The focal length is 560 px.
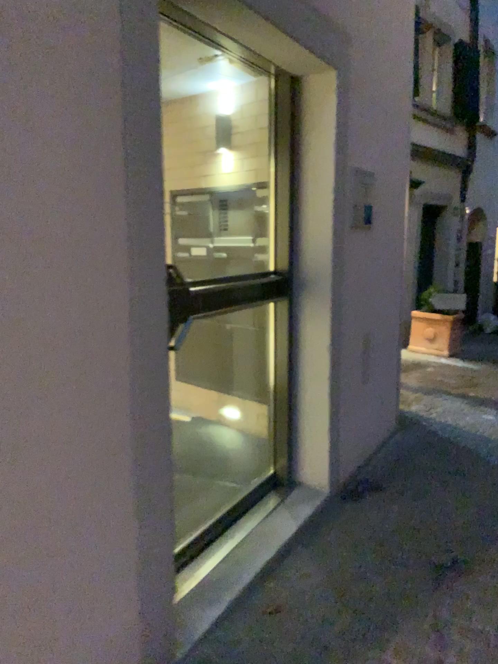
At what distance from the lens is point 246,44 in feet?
7.18

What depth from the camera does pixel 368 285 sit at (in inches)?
123

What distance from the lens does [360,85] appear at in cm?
297

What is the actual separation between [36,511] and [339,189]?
6.78ft

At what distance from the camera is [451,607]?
2088 millimetres

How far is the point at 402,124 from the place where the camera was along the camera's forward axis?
10.4 ft

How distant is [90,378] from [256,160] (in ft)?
5.99

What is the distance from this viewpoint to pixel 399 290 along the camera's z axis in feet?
12.3

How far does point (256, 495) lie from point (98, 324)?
1.71 metres

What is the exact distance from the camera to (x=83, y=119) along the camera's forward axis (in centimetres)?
123

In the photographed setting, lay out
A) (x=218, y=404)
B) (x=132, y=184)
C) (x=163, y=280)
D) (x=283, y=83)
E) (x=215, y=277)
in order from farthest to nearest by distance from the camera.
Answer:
(x=218, y=404)
(x=283, y=83)
(x=215, y=277)
(x=163, y=280)
(x=132, y=184)

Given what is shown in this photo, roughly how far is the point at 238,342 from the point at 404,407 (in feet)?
7.35

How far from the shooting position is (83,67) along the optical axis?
3.99 feet

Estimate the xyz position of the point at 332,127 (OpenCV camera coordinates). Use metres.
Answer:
(0.39, -0.91, 2.59)

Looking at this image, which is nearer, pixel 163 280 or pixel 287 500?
pixel 163 280

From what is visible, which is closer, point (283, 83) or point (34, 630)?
point (34, 630)

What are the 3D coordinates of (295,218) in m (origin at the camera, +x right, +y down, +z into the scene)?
(0.23, -0.52, 2.73)

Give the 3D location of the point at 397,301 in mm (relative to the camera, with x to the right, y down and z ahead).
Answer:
(986, -158, 3705)

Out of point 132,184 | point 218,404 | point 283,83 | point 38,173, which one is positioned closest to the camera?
point 38,173

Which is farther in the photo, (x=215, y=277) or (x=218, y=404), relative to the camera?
(x=218, y=404)

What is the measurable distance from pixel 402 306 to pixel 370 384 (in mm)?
871

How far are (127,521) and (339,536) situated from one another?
1382 millimetres

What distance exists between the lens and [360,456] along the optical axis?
3307 millimetres
